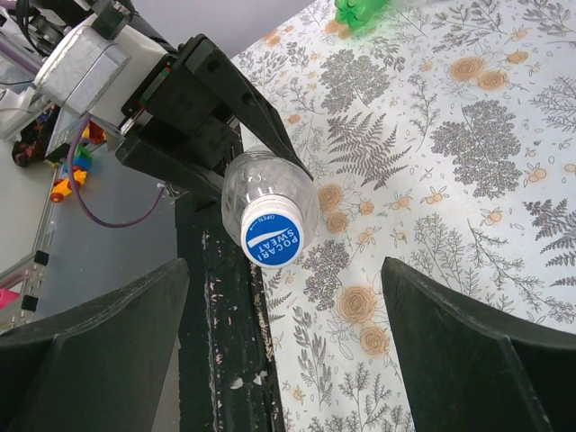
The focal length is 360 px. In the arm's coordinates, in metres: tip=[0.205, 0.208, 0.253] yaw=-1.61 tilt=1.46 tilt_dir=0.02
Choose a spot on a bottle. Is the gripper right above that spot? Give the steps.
Bottle: at (271, 206)
Spot straight below the gripper: (409, 362)
Error right in the picture ~ -0.002 m
Error up in the picture ~ 0.026 m
Picture right, in the arm's axes = (cos(yaw), sin(yaw)) = (cos(-1.61), sin(-1.61)) = (-0.039, -0.999)
Picture up, in the arm's axes = (-sin(yaw), cos(yaw)) = (0.999, -0.039)
Move = error right * picture right + error up * picture up = -0.002 * (-0.039, -0.999) + 0.026 * (0.999, -0.039) = (0.026, 0.001) m
Target = tip + move = (0.205, 0.208) + (0.026, 0.001) = (0.231, 0.209) m
Length of the move = sqrt(0.026**2 + 0.001**2) = 0.026 m
Lined up (within 0.02 m)? 0.026 >= 0.02, so no
